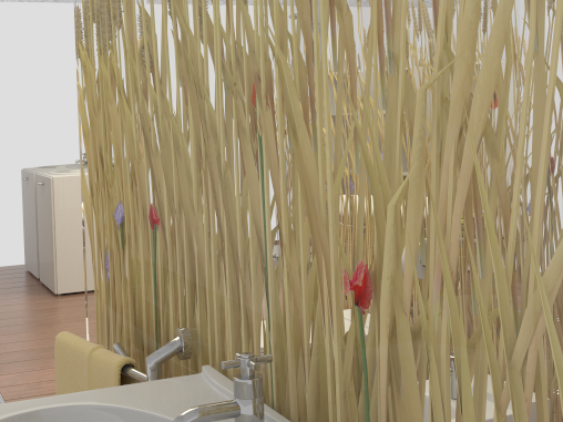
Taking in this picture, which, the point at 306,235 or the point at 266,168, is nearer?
the point at 306,235

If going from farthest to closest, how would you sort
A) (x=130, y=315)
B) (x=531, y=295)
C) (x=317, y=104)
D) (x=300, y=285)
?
(x=130, y=315), (x=300, y=285), (x=317, y=104), (x=531, y=295)

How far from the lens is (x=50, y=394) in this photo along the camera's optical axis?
4.36m

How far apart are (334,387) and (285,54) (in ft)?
1.19

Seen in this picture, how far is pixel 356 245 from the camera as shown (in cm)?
96

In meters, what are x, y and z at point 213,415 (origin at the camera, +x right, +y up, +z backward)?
(-0.07, -0.22, -1.11)

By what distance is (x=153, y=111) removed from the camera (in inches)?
63.0

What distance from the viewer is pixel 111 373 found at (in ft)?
5.19

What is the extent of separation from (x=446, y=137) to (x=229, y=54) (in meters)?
0.52

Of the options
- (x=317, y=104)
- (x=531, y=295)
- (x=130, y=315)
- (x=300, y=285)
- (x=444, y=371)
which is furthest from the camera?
(x=130, y=315)

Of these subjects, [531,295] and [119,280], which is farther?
[119,280]

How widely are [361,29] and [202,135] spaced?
50cm

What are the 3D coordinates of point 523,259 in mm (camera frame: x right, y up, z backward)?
(175, -35, -710)

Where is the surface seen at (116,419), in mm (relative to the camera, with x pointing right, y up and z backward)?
(-208, -263, -1286)

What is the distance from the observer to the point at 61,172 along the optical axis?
7.10 m

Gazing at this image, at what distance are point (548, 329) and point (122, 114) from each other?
48.5 inches

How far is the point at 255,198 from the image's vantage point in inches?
47.3

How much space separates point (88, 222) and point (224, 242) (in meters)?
0.88

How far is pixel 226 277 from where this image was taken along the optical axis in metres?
1.32

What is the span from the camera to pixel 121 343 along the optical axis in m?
1.91

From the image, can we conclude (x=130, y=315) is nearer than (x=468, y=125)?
No

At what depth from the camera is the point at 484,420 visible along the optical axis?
776mm

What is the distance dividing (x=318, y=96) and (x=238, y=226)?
0.30 m
